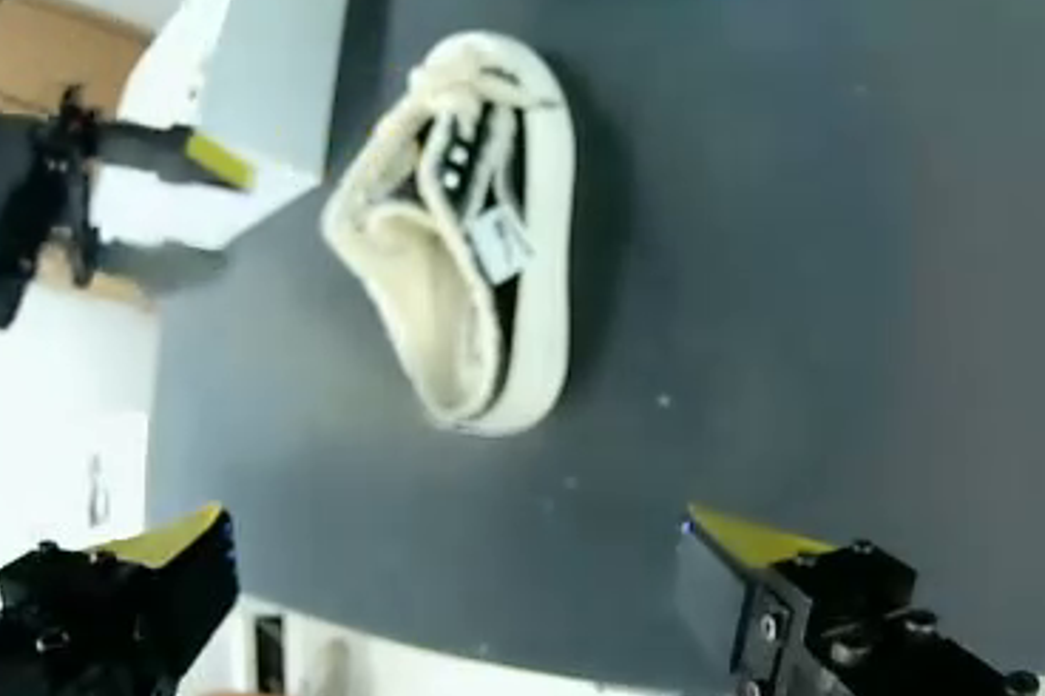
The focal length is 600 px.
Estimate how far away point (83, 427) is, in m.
1.337
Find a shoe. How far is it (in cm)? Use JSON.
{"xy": [458, 220], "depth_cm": 29.1}
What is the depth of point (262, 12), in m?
0.526
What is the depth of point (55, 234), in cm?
26.7
